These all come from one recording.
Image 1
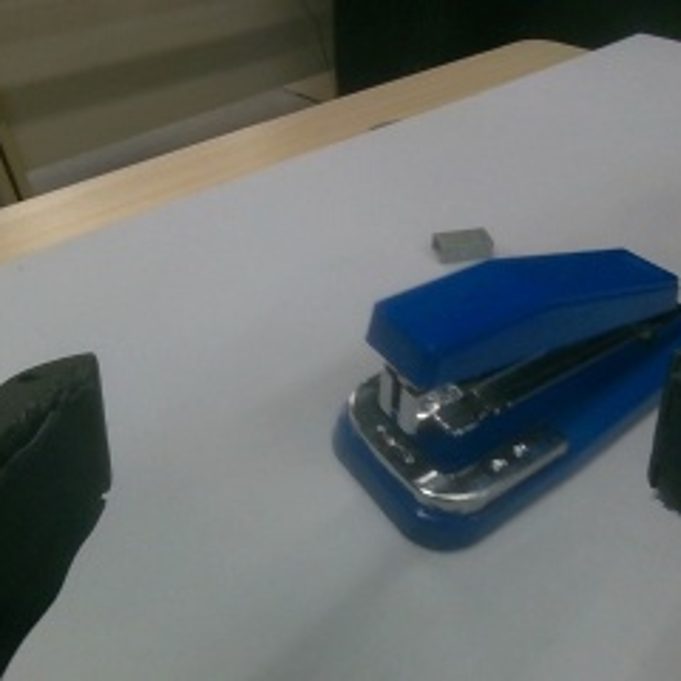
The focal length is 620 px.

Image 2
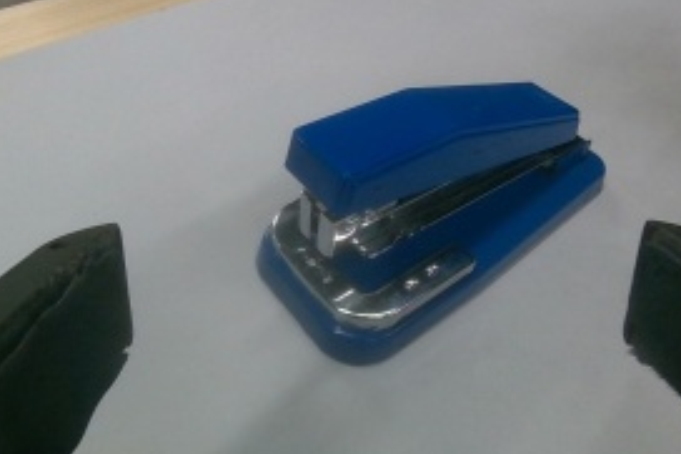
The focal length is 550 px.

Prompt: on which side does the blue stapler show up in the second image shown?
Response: Right.

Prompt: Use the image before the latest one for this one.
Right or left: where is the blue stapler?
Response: Right.

